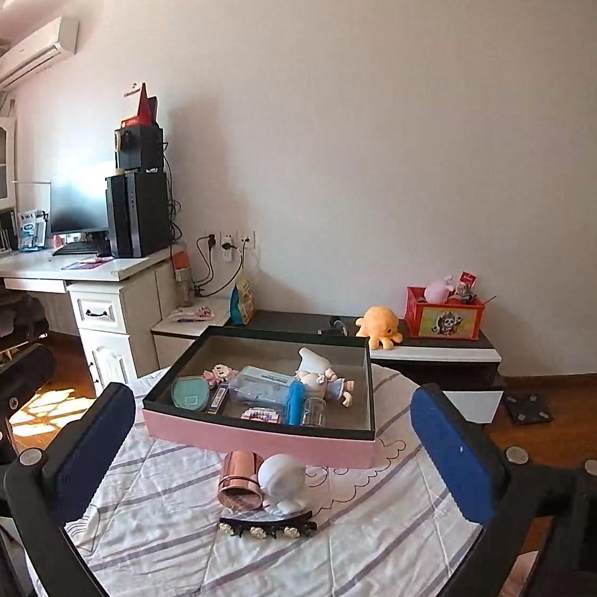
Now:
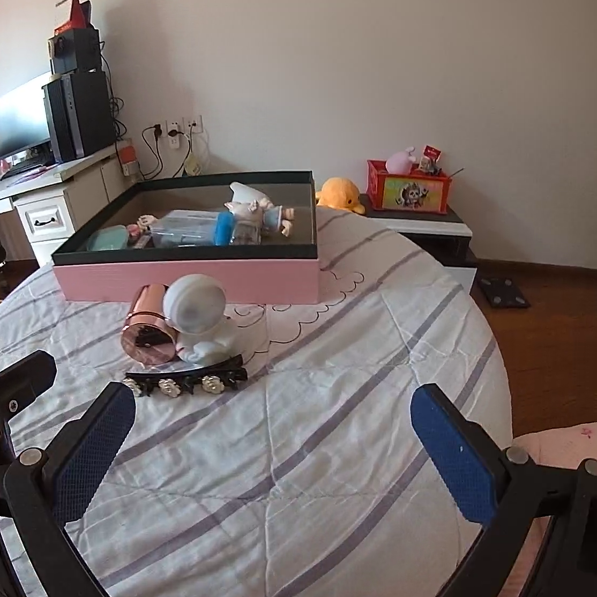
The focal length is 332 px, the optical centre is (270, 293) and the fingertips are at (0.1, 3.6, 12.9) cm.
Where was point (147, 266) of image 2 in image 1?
[234, 431]
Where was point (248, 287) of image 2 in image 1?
[317, 456]
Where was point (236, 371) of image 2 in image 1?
[308, 524]
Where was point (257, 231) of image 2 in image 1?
[323, 400]
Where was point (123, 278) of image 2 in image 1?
[210, 435]
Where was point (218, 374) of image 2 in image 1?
[296, 526]
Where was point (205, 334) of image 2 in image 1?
[287, 496]
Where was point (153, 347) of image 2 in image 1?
[238, 497]
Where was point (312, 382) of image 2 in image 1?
[363, 533]
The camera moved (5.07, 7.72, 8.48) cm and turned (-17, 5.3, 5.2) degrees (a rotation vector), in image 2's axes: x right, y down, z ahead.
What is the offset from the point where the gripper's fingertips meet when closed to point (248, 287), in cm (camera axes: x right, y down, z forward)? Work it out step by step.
Match in image 1: (317, 456)
Lens distortion: too large to triangulate
Depth ≈ 29.7 cm
Right of the camera = (x - centre x) × depth / focal length = (248 - 270) × 29.7 / 332 = -2.0 cm
Down from the camera = (y - centre y) × depth / focal length = (287 - 293) × 29.7 / 332 = -0.5 cm
Offset = (right, down, depth) - fingertips = (-2.0, -0.5, 29.7) - (0.1, 3.6, 12.9) = (-2.1, -4.1, 16.8) cm
Between the fingers? no
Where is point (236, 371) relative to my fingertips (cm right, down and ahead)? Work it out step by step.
Match in image 1: (308, 524)
Lens distortion: too large to triangulate
Depth ≈ 23.0 cm
Right of the camera ≈ -2.4 cm
Down from the camera ≈ 5.6 cm
Offset = (right, down, depth) - fingertips = (-2.4, 5.6, 23.0) - (0.1, 3.6, 12.9) = (-2.5, 2.0, 10.1) cm
Between the fingers? no
